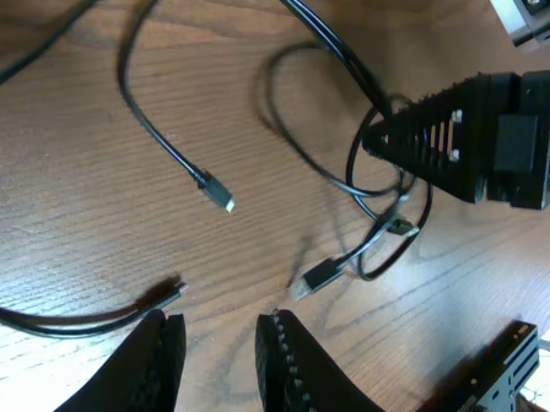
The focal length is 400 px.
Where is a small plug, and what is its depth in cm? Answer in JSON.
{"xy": [211, 186], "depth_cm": 25.0}
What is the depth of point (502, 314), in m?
0.501
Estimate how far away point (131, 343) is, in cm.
7.5
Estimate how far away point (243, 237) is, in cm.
27.1
